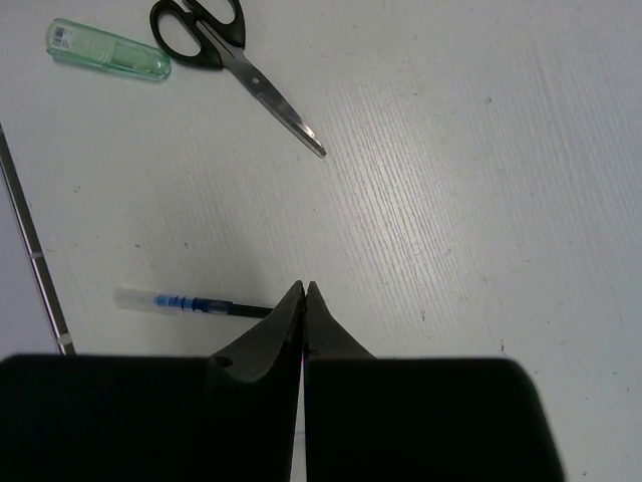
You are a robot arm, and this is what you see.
depth at the surface at (284, 100)	11.0 inches
the surface at (614, 34) or the surface at (511, 403) in front	the surface at (511, 403)
the surface at (173, 100)–the surface at (453, 271) distance	9.3 inches
the surface at (72, 152) depth estimate	11.1 inches
